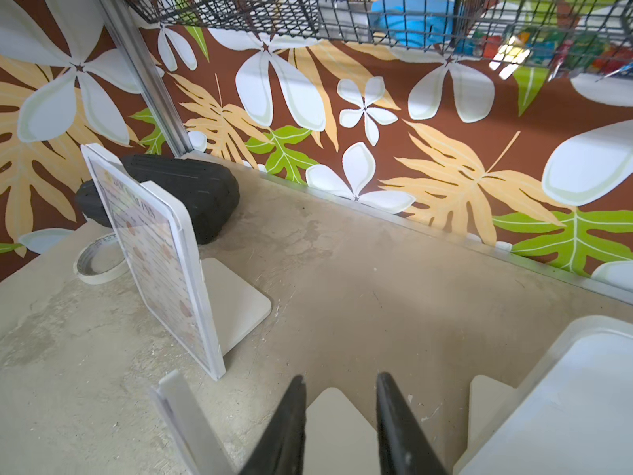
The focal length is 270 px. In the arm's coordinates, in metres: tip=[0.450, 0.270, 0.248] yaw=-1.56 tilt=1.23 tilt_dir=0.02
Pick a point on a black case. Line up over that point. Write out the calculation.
Black case: at (202, 183)
Where the gripper would land: (349, 468)
Gap right in the image ≈ -0.236 m
Gap up in the image ≈ 0.338 m
Image right, in the arm's axes = (cos(yaw), sin(yaw)) = (cos(-1.56), sin(-1.56)) = (0.011, -1.000)
Image up, in the arm's axes = (-sin(yaw), cos(yaw)) = (1.000, 0.011)
Move = gap right × image right + gap up × image up = -0.236 × (0.011, -1.000) + 0.338 × (1.000, 0.011) = (0.335, 0.240) m
New position = tip + move = (0.450, 0.270) + (0.335, 0.240) = (0.785, 0.510) m
Distance to move = √(0.335² + 0.240²) = 0.412 m
Lined up to begin with (within 0.02 m)? 0.412 ≥ 0.02, so no
